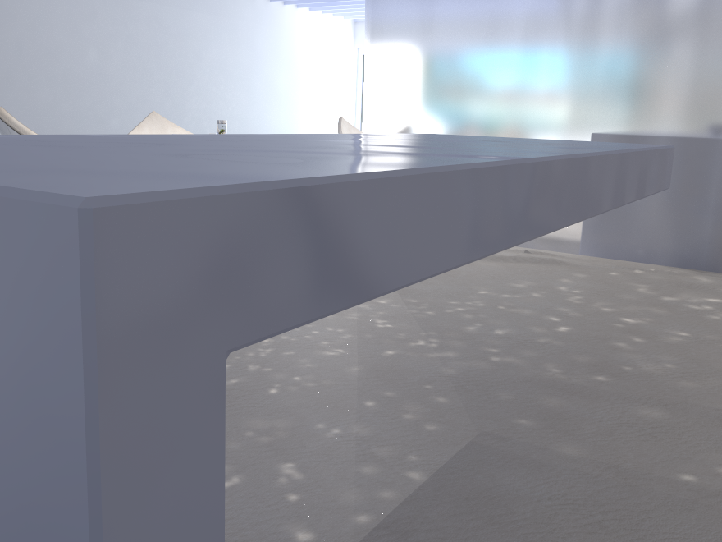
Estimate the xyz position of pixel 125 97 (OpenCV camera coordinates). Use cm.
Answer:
(-296, -218, 904)

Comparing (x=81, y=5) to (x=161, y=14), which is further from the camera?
(x=161, y=14)

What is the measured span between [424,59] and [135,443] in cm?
238

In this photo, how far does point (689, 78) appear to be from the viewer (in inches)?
81.4

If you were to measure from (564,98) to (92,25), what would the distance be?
7641 mm

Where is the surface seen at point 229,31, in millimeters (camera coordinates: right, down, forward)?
(-1910, -3469, 10446)

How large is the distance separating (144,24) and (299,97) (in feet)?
11.3

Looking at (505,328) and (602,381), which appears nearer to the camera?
(602,381)

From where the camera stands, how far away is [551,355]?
47.1 inches

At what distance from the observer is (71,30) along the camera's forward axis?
8.24 m

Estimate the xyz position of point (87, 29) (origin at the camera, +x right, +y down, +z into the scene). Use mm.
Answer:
(-3216, -2830, 8418)

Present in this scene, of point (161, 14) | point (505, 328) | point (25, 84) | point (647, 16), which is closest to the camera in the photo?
point (505, 328)

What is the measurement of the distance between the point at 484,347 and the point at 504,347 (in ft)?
0.11

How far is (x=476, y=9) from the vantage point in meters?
2.35

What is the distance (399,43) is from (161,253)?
2.42 meters

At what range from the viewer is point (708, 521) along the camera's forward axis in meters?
0.71

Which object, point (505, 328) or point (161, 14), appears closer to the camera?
point (505, 328)

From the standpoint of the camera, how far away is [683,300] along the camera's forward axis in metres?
1.63

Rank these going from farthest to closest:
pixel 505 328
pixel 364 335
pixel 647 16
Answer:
pixel 647 16, pixel 505 328, pixel 364 335

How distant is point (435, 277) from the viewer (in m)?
1.76

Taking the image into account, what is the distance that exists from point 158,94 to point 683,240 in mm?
8483

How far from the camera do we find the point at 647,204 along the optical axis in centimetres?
218

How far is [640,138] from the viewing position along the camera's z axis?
2155mm
